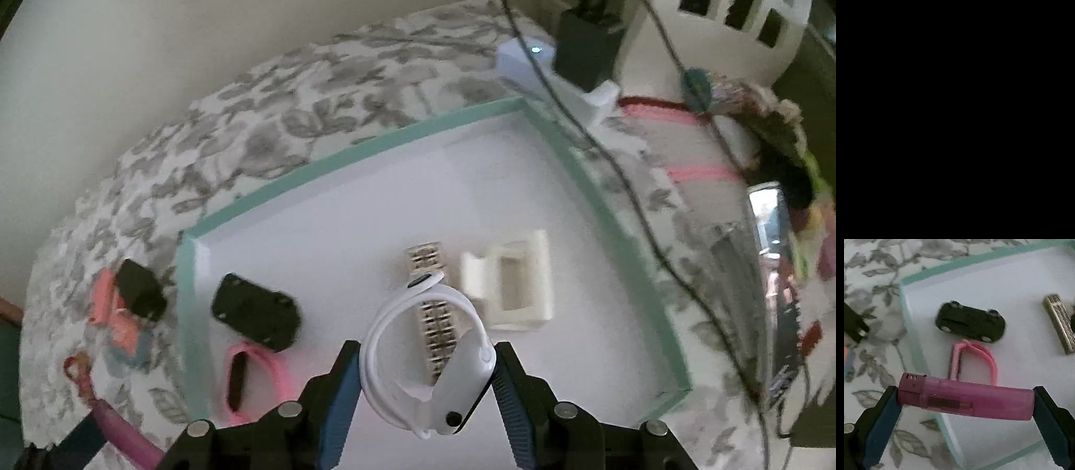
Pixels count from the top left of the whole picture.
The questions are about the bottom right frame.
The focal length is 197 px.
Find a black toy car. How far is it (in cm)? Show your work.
Pixel: (970, 322)
Edge pixels: (937, 314), (1005, 329)
Span in the image = √((1005 - 937)² + (329 - 314)²) = 70 px
Real span ≈ 7.4 cm
Depth = focal length × real span / span in the image = 197 × 7.4 / 70 = 20.8 cm
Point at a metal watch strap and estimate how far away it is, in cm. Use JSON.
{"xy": [1060, 323], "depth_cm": 21.4}
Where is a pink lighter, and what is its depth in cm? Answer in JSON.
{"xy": [965, 400], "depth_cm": 10.4}
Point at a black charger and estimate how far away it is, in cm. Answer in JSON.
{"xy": [847, 320], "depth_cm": 20.0}
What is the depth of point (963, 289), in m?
0.253
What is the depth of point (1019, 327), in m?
0.228
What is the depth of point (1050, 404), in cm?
9.4
